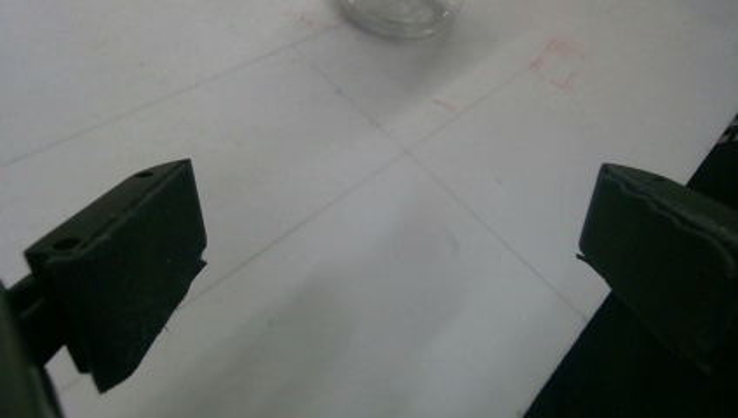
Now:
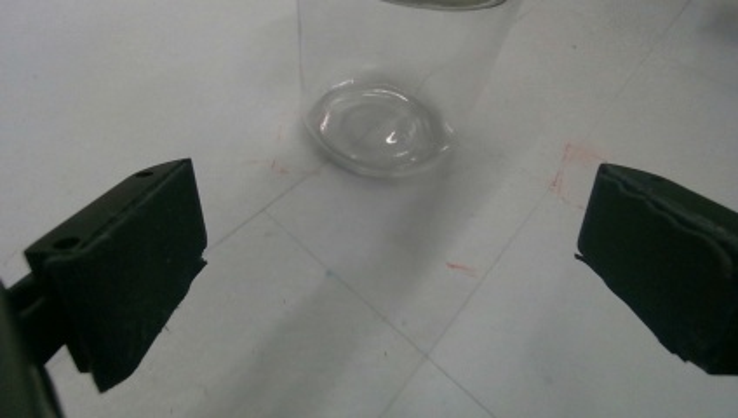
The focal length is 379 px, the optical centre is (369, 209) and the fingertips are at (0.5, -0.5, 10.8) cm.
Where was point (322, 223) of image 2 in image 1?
[338, 60]
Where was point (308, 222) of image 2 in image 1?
[327, 57]
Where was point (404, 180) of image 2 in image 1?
[409, 40]
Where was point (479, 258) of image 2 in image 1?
[460, 100]
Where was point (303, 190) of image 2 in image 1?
[325, 38]
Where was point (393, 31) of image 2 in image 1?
out of view
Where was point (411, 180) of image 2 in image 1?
[415, 41]
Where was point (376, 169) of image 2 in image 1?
[387, 30]
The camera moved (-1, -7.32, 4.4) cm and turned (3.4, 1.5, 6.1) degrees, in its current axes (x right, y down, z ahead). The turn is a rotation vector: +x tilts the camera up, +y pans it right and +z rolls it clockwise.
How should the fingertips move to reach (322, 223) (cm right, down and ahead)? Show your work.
Match in image 1: (338, 60)
Lens distortion: small
Without the rotation = (338, 60) rotated by (-3.4, -1.5, -6.1) degrees = (315, 90)
Shift in y = 90 - 223 = -133 px
Pixels from centre = 90 - 209 = -119 px
Depth = (focal length × move down - pixels from centre × move ahead) / shift = (379 × (-7.32) - (-119) × 4.4) / (-133) = (-2774.28 - (-523.6)) / (-133) = -2250.68 / (-133) = 16.9 cm
Right of the camera = (x - centre x) × depth / focal length = (322 - 369) × 16.9 / 379 = -2.1 cm
Down from the camera = (y - centre y) × depth / focal length = (223 - 209) × 16.9 / 379 = 0.6 cm
Offset = (right, down, depth) - fingertips = (-2.1, 0.6, 16.9) - (0.5, -0.5, 10.8) = (-2.6, 1.1, 6.1) cm
Would the fingertips close on that exact spot? no
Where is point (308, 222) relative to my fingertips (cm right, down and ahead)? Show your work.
Match in image 1: (327, 57)
Lens distortion: small
Without the rotation = (327, 57) rotated by (-3.4, -1.5, -6.1) degrees = (303, 88)
Shift in y = 88 - 222 = -134 px
Pixels from centre = 88 - 209 = -121 px
Depth = (focal length × move down - pixels from centre × move ahead) / shift = (379 × (-7.32) - (-121) × 4.4) / (-134) = (-2774.28 - (-532.4)) / (-134) = -2241.88 / (-134) = 16.7 cm
Right of the camera = (x - centre x) × depth / focal length = (308 - 369) × 16.7 / 379 = -2.7 cm
Down from the camera = (y - centre y) × depth / focal length = (222 - 209) × 16.7 / 379 = 0.6 cm
Offset = (right, down, depth) - fingertips = (-2.7, 0.6, 16.7) - (0.5, -0.5, 10.8) = (-3.2, 1.1, 5.9) cm
Would the fingertips close on that exact spot? no
